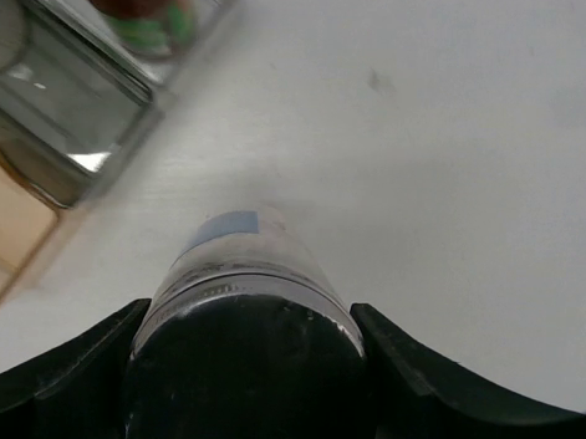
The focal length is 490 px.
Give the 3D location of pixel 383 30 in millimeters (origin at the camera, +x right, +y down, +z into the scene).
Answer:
(60, -126, 336)

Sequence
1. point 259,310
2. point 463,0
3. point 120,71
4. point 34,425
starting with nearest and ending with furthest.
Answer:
point 34,425 → point 259,310 → point 120,71 → point 463,0

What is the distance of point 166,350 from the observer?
9.2 centimetres

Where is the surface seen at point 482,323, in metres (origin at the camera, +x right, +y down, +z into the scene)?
(0.139, 0.077, 0.358)

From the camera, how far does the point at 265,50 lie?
0.328 metres

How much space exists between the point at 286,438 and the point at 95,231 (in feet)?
0.872

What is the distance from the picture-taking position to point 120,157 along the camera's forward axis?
32.0 cm

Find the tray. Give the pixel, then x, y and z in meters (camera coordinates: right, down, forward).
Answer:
(91, 111), at (-0.131, -0.070, 0.316)

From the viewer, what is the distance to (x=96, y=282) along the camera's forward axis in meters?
0.325

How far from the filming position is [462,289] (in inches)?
13.94

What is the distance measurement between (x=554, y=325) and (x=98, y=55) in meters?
0.371

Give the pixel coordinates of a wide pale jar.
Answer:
(246, 397)

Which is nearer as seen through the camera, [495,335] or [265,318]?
[265,318]

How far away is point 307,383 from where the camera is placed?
9.6 cm

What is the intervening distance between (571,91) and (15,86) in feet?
1.233

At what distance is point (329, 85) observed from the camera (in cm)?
33.4

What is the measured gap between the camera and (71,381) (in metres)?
0.082

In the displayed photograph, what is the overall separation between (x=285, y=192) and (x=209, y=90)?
0.084 meters

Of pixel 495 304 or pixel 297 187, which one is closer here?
pixel 297 187
